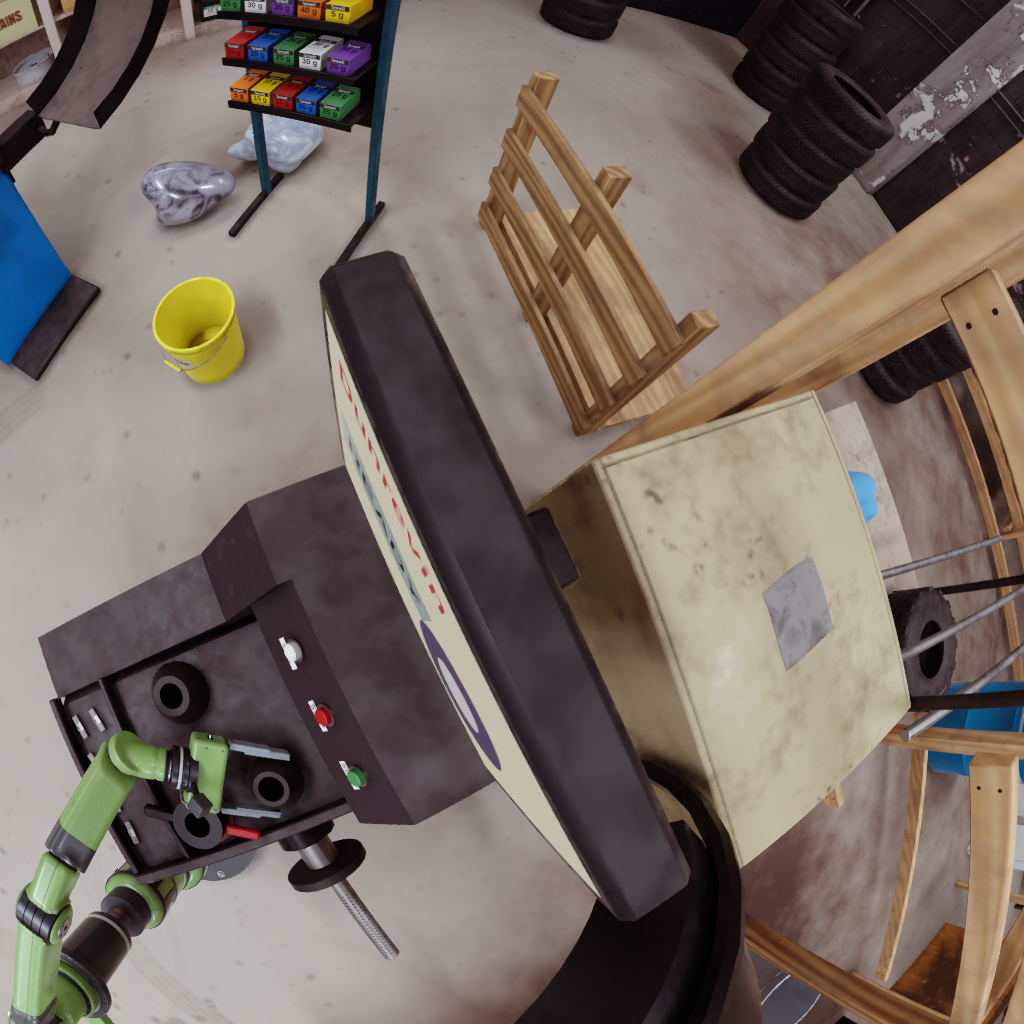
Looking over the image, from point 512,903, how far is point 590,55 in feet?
15.671

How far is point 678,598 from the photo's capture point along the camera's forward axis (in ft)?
1.928

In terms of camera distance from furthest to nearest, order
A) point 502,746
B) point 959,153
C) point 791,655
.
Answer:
point 959,153
point 791,655
point 502,746

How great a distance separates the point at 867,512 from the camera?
179.0 cm

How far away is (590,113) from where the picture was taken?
7.774 feet

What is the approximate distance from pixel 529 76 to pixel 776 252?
1.848m

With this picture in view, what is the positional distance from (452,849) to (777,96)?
5.434 metres

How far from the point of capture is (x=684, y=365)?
208.4cm

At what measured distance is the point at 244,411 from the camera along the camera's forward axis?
61.46 inches

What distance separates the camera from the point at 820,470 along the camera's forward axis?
27.64 inches

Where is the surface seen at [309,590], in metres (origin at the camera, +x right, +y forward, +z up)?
(-0.242, 0.575, -0.094)

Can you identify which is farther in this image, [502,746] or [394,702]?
[394,702]

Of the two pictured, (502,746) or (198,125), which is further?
(198,125)

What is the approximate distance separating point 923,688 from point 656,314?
1844 millimetres

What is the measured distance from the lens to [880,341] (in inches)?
46.56

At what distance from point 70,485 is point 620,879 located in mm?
1977

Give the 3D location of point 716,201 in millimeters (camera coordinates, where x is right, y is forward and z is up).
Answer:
(1198, 2459, 1819)

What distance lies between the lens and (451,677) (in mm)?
394

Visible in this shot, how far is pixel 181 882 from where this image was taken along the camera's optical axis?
0.861 meters

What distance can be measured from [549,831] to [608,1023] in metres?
0.165

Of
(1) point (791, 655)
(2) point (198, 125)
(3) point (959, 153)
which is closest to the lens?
(1) point (791, 655)

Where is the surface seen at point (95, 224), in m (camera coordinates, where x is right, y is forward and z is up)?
(-1.864, 1.497, 1.287)

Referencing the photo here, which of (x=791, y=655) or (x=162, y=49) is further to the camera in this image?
(x=162, y=49)
